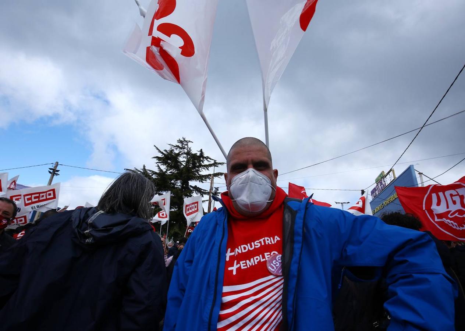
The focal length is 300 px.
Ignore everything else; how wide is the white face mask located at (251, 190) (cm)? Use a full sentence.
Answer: The white face mask located at (251, 190) has a width of 14 cm.
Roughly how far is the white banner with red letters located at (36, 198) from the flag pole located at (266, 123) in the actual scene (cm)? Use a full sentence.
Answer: In the real scene, the white banner with red letters located at (36, 198) and the flag pole located at (266, 123) are separated by 420 cm, point to point.
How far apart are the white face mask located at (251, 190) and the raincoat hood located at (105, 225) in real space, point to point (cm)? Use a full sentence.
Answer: From the white face mask located at (251, 190) to the raincoat hood located at (105, 225) it is 50 cm.
